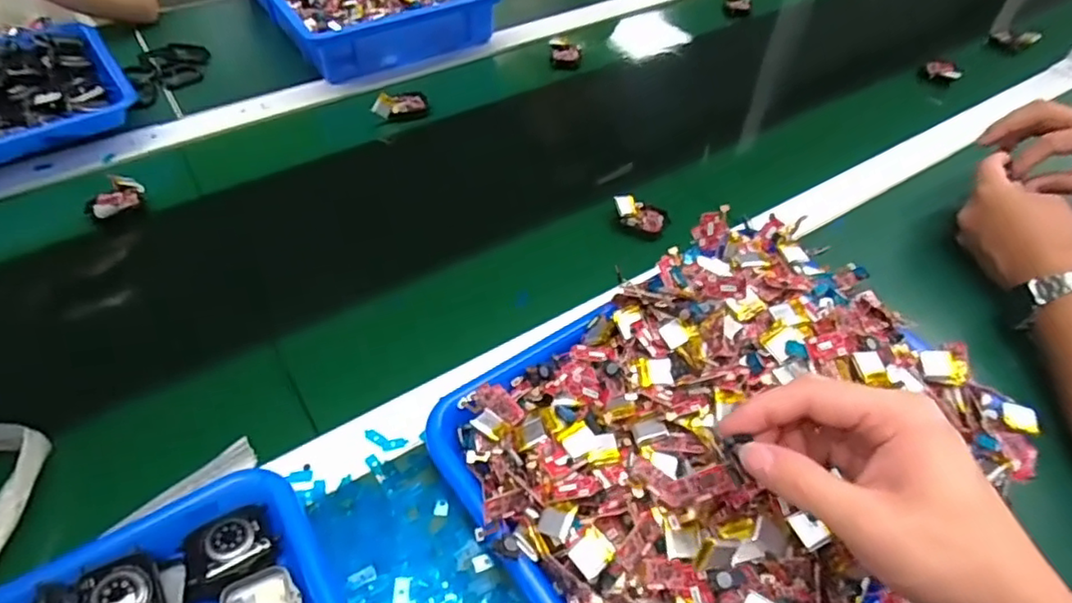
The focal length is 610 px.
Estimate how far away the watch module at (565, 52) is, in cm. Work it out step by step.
Endpoints: (550, 54), (582, 54)
Real size: about 4.0 cm
Apparent size = 582 - 550 = 32 px
Depth = focal length * real size / apparent size = 610 * 4.0 / 32 = 76.2 cm
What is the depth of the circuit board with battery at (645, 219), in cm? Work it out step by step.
Endpoints: (613, 198), (669, 223)
Real size: about 5.6 cm
Apparent size = sqrt((669 - 613)^2 + (223 - 198)^2) = 61 px
Depth = focal length * real size / apparent size = 610 * 5.6 / 61 = 56.0 cm
